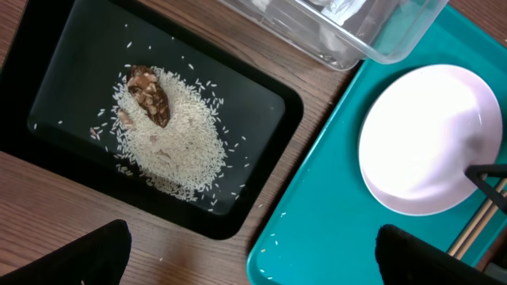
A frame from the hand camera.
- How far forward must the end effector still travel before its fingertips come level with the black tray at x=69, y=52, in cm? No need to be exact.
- 21 centimetres
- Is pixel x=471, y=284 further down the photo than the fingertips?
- yes
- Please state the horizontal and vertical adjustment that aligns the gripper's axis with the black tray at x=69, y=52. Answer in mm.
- 192 millimetres left and 40 millimetres up
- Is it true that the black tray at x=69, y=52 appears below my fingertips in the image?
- no
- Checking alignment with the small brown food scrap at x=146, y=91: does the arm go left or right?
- left
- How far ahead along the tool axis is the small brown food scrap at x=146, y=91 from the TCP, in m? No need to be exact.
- 0.19 metres
